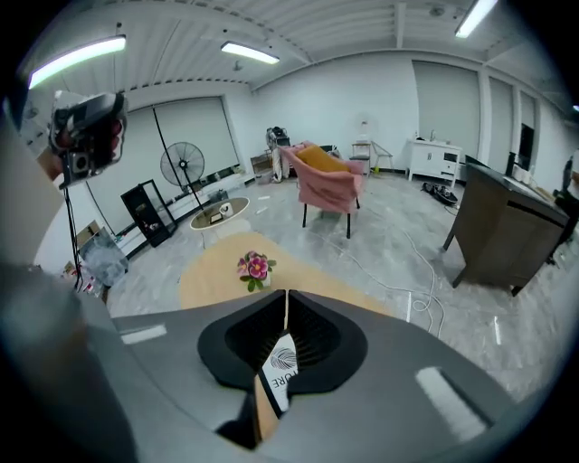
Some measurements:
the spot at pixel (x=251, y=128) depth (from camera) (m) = 3.48
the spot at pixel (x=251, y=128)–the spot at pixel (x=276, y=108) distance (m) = 0.95
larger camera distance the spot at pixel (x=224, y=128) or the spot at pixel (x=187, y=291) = spot at pixel (x=224, y=128)
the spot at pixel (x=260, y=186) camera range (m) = 3.47
